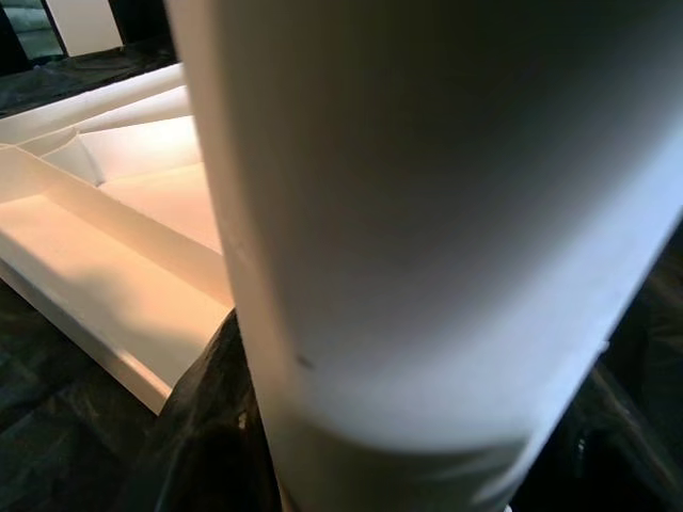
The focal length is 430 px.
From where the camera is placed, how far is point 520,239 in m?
0.05

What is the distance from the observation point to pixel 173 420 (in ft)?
0.20

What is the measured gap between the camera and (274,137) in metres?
0.05

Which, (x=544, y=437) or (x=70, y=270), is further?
(x=70, y=270)

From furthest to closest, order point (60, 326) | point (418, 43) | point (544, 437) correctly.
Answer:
point (60, 326)
point (544, 437)
point (418, 43)

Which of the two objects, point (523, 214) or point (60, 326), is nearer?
point (523, 214)

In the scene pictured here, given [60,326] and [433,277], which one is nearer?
[433,277]

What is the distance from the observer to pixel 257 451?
0.204ft

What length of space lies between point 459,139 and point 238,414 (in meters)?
0.05

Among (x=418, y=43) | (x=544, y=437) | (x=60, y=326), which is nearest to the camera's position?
(x=418, y=43)

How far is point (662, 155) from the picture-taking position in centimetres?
5.1

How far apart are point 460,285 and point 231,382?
0.119 ft

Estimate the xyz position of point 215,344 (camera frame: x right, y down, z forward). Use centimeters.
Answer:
(-2.0, 1.5, 7.0)

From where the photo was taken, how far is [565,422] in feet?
0.20

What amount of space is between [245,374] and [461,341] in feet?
0.10

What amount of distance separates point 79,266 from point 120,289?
3.2 centimetres

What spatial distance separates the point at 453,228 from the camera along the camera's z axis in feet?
0.16

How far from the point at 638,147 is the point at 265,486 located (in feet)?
0.21

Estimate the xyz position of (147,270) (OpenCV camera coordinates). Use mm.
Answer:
(-98, 10, 219)

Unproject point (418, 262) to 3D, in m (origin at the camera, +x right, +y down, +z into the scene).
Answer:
(0.009, 0.001, 0.050)

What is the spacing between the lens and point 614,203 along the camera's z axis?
5.2cm

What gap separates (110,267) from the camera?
0.22 metres
